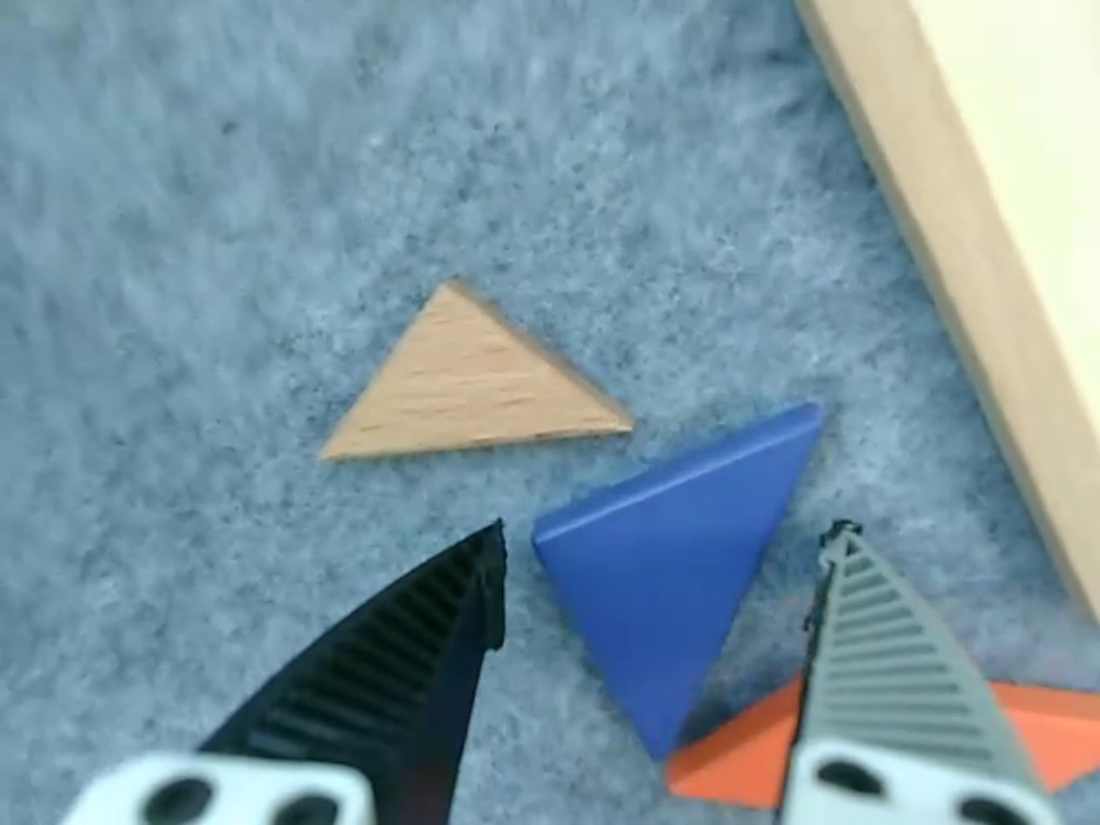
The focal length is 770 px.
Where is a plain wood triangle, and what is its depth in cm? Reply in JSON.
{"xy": [466, 380], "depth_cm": 11.1}
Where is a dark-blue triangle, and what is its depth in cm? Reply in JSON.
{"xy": [681, 550], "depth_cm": 11.5}
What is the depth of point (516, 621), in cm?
13.3
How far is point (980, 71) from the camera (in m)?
0.099
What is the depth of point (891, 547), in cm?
12.2
